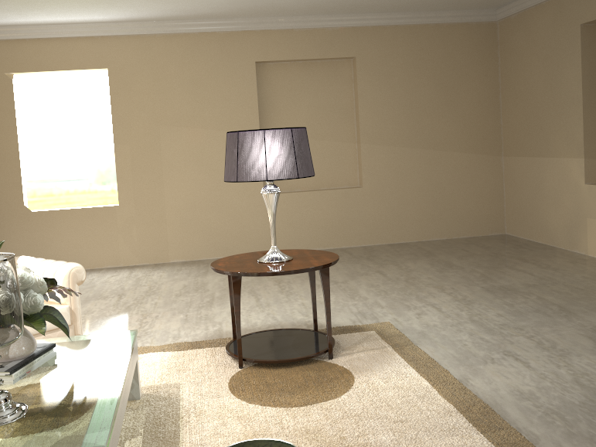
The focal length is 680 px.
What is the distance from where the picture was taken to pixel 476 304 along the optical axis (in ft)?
14.7

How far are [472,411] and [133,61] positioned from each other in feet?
16.4

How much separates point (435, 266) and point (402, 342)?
224cm

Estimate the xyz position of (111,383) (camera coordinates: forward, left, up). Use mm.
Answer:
(6205, 1684, -1447)

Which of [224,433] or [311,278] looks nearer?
[224,433]

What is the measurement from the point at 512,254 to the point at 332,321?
259 centimetres

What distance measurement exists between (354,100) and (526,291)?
3105mm

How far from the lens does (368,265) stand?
6040 mm

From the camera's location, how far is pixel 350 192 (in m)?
7.07

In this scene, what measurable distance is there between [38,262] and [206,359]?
111 centimetres

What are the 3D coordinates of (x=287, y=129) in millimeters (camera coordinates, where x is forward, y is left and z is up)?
(3351, 53, 462)

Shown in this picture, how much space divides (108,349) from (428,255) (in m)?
3.14

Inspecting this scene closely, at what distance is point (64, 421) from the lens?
640 centimetres

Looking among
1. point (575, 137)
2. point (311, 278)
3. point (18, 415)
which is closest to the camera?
point (18, 415)

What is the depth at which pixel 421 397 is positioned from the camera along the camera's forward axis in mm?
2923

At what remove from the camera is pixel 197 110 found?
6723 mm

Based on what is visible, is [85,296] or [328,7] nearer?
[85,296]

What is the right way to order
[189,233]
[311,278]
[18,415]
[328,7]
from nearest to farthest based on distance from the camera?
[18,415] → [311,278] → [328,7] → [189,233]

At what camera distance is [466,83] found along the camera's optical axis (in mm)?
7147

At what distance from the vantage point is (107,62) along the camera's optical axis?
653 cm

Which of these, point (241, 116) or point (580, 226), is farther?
point (241, 116)

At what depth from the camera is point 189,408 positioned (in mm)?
2935

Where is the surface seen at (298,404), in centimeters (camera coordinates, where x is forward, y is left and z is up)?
(293, 0, -76)
